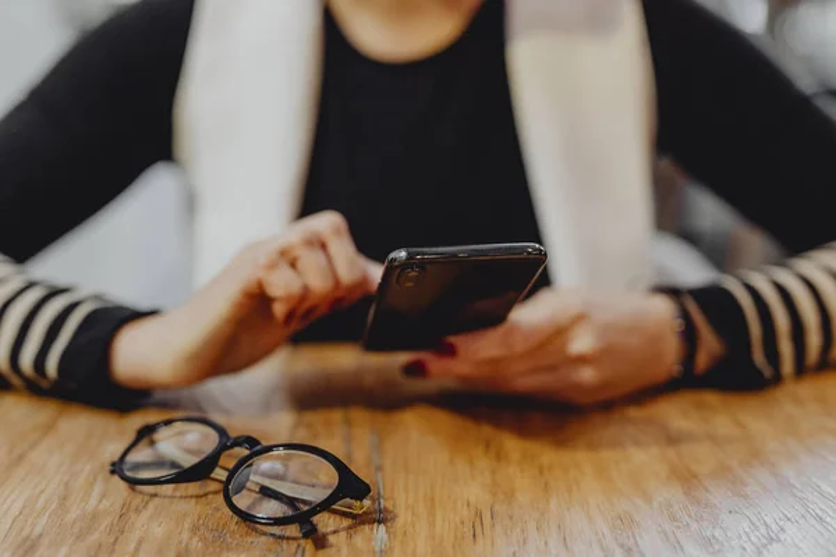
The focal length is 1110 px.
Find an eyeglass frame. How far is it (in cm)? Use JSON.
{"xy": [255, 450], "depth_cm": 52.5}
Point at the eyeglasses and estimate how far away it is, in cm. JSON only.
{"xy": [250, 478], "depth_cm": 51.3}
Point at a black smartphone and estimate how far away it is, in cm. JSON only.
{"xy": [447, 293], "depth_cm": 54.8}
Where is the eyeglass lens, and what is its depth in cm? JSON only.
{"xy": [283, 483], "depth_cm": 51.1}
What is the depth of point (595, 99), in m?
0.795
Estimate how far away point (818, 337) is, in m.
0.672
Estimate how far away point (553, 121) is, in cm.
78.1
